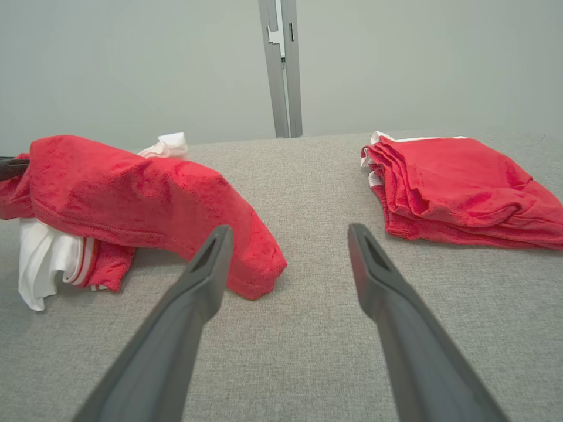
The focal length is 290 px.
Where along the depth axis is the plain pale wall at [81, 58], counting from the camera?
Approximately 69.3 cm.
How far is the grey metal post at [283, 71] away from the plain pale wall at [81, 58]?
Approximately 50.5 cm.
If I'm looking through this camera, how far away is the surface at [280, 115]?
Approximately 76.8 cm.
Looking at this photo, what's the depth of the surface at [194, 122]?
Approximately 78.7 cm.
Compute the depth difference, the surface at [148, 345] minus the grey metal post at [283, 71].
Approximately -64.0 cm.
